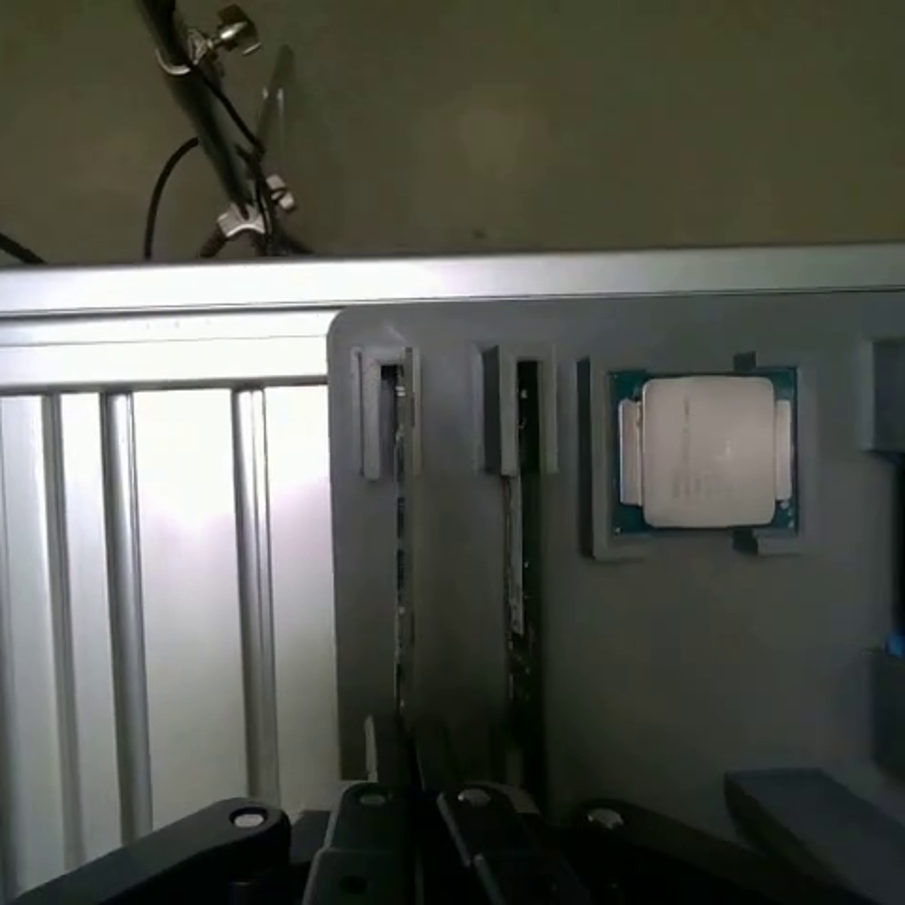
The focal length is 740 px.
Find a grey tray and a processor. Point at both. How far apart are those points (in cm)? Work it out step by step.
Grey tray: pixel (689, 681), depth: about 21.8 cm
Processor: pixel (707, 455), depth: about 20.2 cm
Difference across the image: about 6.7 cm
Depth difference = 21.8 - 20.2 = 1.6 cm
Straight-line distance = sqrt(difference across the image^2 + depth difference^2) = sqrt(6.7^2 + 1.6^2) = 6.9 cm
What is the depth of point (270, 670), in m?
0.229
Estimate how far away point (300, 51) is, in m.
1.075
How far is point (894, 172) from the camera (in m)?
1.104
